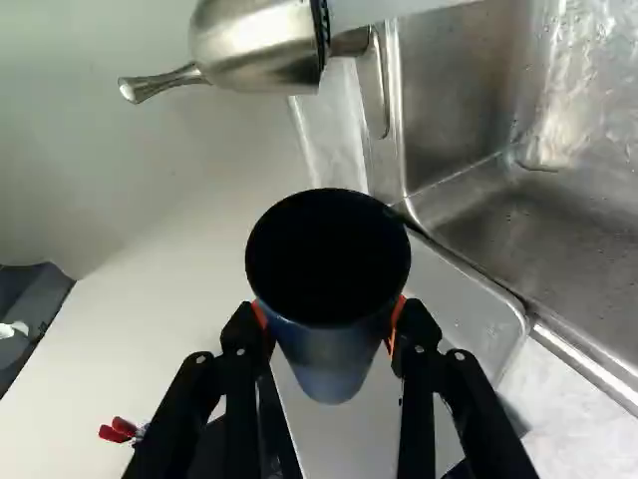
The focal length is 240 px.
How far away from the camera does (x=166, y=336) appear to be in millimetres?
500

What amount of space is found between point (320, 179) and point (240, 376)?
15.11 inches

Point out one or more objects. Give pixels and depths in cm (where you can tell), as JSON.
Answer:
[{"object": "dark blue cup", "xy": [334, 371]}, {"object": "flat metal tray", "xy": [459, 309], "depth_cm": 36.6}]

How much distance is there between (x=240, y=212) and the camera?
0.438 metres

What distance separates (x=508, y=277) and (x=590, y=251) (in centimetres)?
9.7

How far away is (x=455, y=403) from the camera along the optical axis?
111mm

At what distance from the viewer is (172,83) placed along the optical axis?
0.781ft

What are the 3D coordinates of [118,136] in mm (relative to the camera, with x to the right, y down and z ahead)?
(-283, -154, 317)

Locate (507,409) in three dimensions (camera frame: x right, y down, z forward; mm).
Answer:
(281, 249, 365)

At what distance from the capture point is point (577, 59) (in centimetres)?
27.4

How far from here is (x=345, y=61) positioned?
35.1cm

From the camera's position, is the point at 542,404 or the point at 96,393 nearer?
the point at 542,404

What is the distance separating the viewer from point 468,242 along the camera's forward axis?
1.061 ft

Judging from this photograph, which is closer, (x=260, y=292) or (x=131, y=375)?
(x=260, y=292)

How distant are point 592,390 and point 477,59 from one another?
391 mm

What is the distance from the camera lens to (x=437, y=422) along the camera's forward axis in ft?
1.169

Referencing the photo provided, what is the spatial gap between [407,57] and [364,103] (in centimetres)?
8.6

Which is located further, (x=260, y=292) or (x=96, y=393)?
(x=96, y=393)
